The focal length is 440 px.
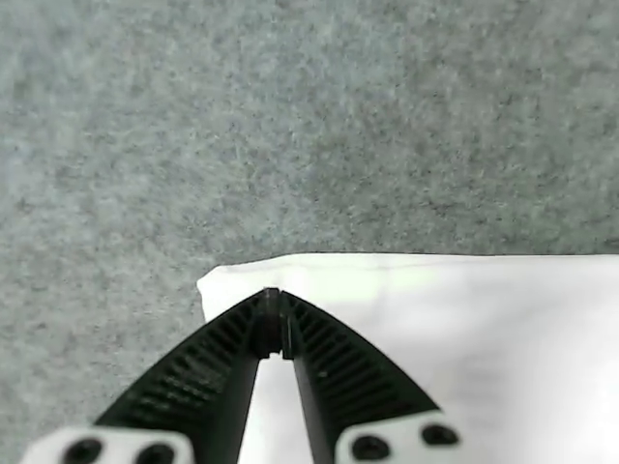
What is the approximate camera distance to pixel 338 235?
0.505ft

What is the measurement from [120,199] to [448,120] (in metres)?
0.114

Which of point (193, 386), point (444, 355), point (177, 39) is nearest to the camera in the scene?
point (193, 386)

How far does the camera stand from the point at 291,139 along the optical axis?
147 mm

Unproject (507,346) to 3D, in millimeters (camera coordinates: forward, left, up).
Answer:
(165, -78, -44)

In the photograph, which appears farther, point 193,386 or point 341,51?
point 341,51

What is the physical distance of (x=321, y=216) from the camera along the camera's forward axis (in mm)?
152

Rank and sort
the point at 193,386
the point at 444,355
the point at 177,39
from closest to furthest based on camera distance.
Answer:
1. the point at 193,386
2. the point at 177,39
3. the point at 444,355

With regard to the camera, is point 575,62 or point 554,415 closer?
point 575,62

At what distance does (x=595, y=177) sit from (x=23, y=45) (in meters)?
0.196

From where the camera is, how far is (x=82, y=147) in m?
0.145

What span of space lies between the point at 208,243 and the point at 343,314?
0.174 feet

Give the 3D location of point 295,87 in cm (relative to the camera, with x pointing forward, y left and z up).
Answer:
(14.4, 0.1, 4.6)

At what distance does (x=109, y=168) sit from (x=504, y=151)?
0.133 m

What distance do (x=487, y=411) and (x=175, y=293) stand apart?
12.6 centimetres

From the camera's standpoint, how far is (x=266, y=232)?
0.153 metres

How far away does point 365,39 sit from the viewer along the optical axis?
14.3cm

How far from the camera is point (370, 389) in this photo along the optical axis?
0.291 ft

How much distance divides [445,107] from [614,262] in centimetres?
8.4

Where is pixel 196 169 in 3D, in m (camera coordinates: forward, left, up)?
(0.148, 0.034, 0.020)

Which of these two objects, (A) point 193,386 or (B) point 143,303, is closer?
(A) point 193,386

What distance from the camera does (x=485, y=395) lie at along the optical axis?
0.169 meters

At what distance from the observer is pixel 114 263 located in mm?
152
